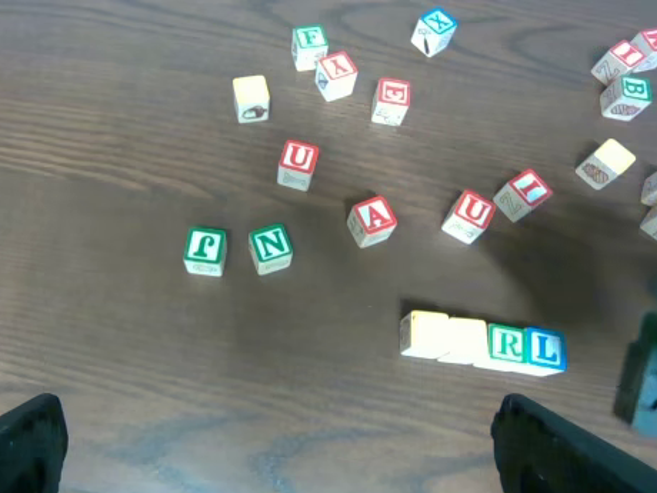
The horizontal offset in the image from the tool tip to the green-lettered cube at (207,242) is 5.5 centimetres to the left.
Along the gripper's pointing direction, the green-lettered cube at (207,242) lies ahead of the fingertips by 27.2 centimetres.
